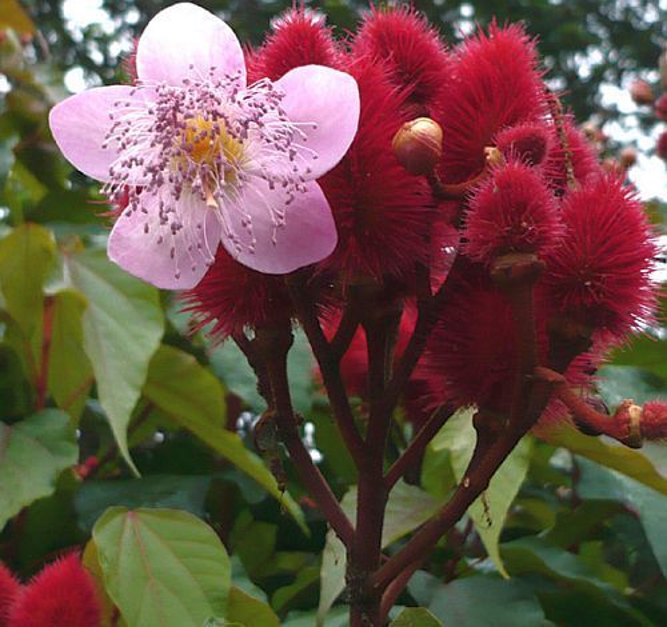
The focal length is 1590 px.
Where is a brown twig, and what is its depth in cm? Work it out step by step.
Position in the image: (290, 431)
Opposite edges: (260, 330), (348, 546)
Size in the image = √((348 - 260)² + (546 - 330)²) = 233 px
Actual size ≈ 4.1 cm
Depth = focal length × actual size / size in the image = 1590 × 4.1 / 233 = 28.0 cm
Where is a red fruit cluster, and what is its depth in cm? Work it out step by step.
Position in the image: (456, 208)
Opposite edges: (272, 32), (604, 348)
Size in the image = √((604 - 272)² + (348 - 32)²) = 458 px
Actual size ≈ 7.7 cm
Depth = focal length × actual size / size in the image = 1590 × 7.7 / 458 = 26.7 cm
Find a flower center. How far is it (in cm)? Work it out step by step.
Position in the image: (204, 159)
Opposite edges: (114, 162), (316, 156)
Size in the image = √((316 - 114)² + (162 - 156)²) = 202 px
Actual size ≈ 3.4 cm
Depth = focal length × actual size / size in the image = 1590 × 3.4 / 202 = 26.8 cm
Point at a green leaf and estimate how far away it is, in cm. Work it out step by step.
Position in the image: (116, 334)
Opposite edges: (103, 254), (135, 470)
Size in the image = √((135 - 103)² + (470 - 254)²) = 218 px
Actual size ≈ 5.1 cm
Depth = focal length × actual size / size in the image = 1590 × 5.1 / 218 = 37.2 cm
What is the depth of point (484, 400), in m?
0.272
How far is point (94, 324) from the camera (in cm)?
37.3
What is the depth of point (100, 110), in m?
0.274
